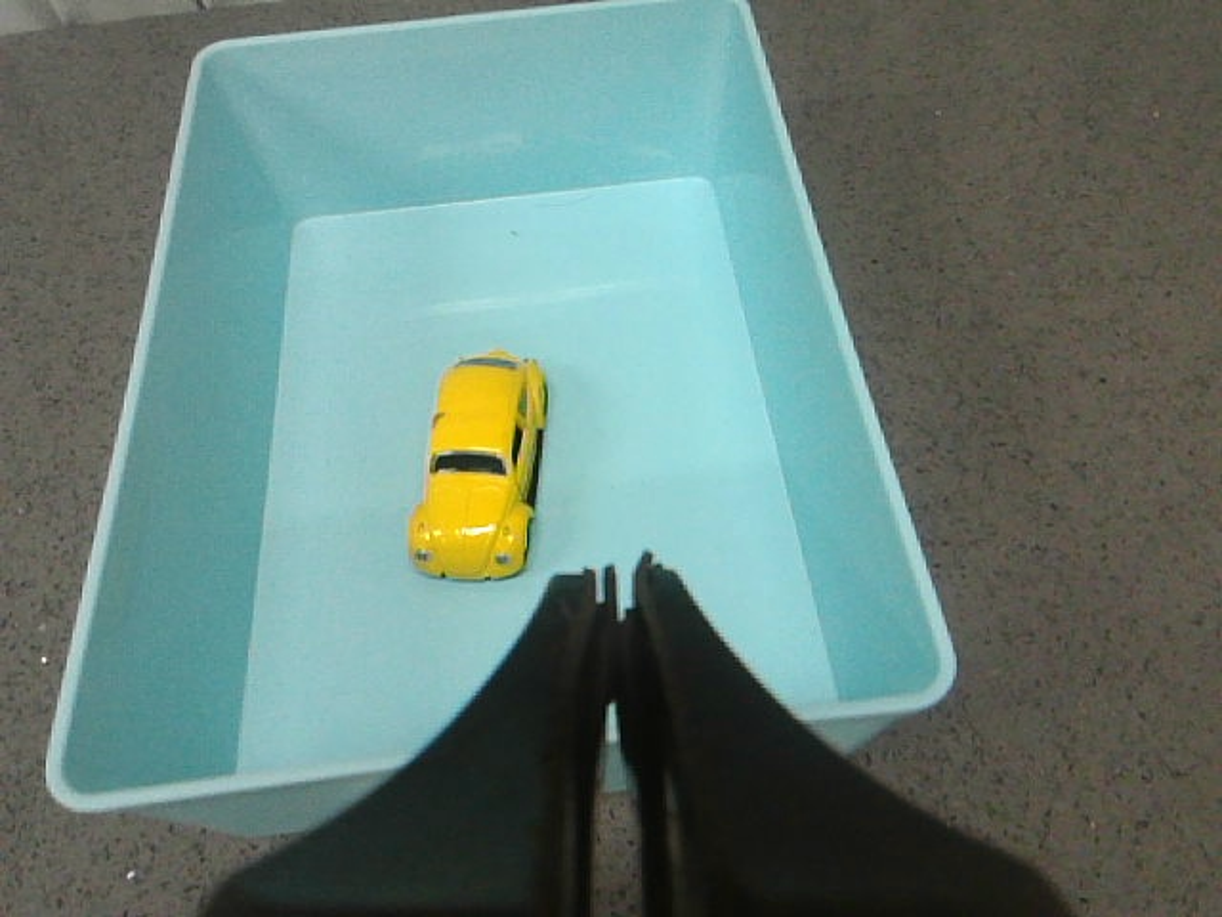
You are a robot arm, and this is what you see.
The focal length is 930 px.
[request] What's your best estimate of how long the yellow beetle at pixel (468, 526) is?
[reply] Around 95 millimeters.
